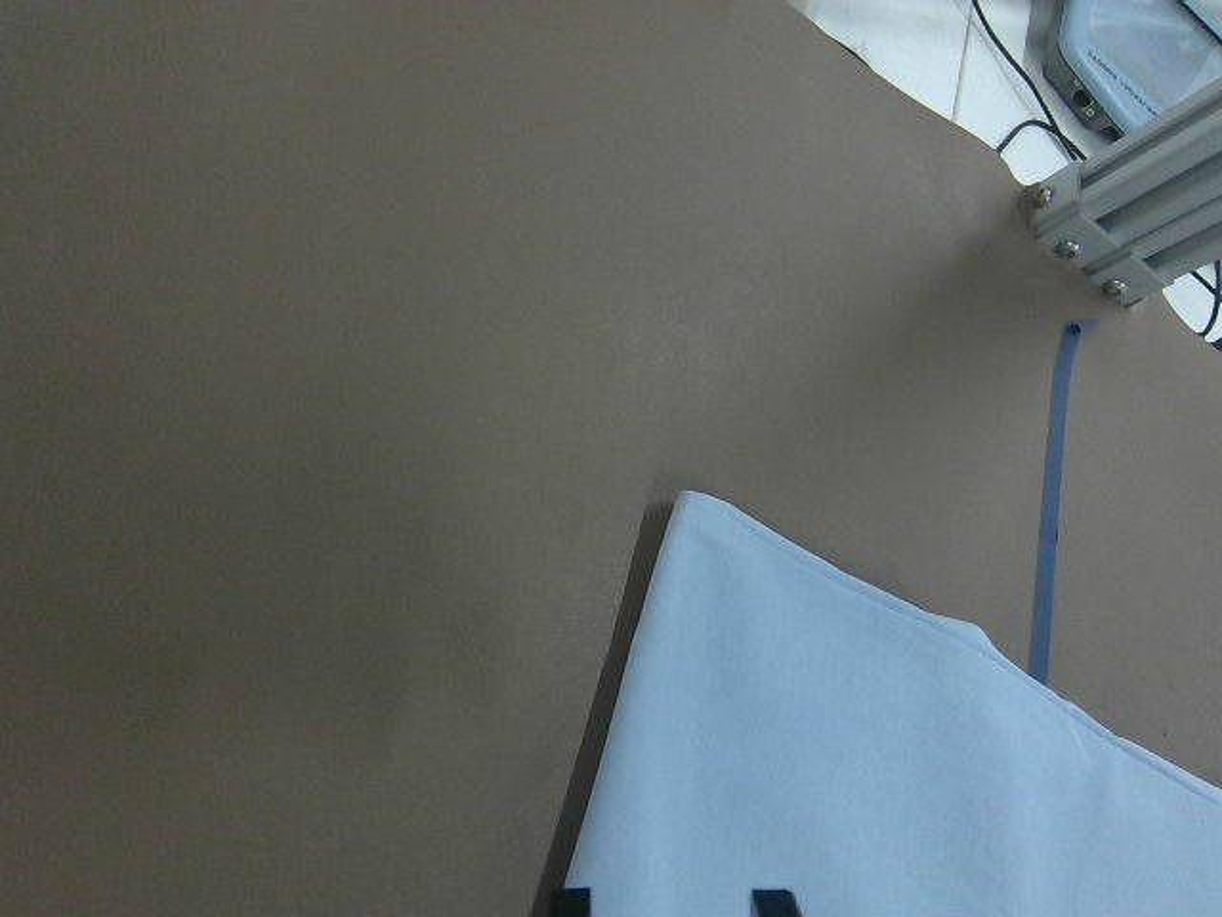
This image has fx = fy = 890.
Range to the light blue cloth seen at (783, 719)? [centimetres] 26.0
